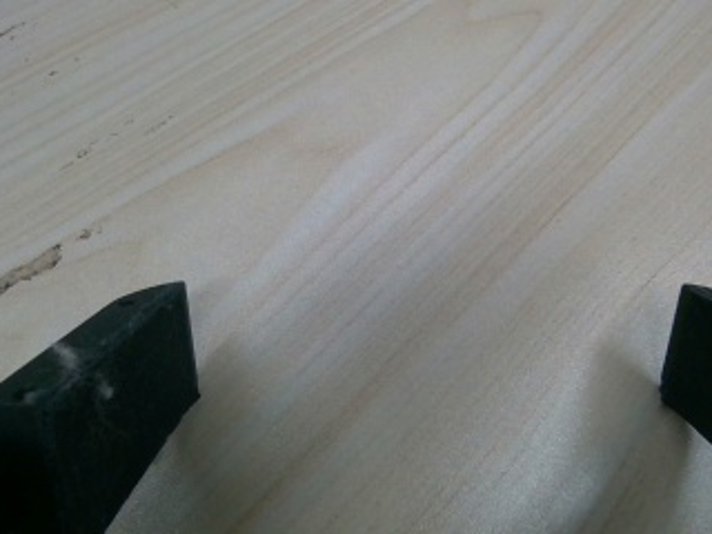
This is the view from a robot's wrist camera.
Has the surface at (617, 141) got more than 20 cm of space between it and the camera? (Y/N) N.
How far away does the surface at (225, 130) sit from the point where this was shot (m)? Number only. 0.139
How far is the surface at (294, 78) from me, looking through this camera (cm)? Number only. 14.6
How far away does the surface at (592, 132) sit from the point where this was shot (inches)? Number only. 5.2
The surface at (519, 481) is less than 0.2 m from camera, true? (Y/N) Y.
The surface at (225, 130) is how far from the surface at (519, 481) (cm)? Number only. 11.6
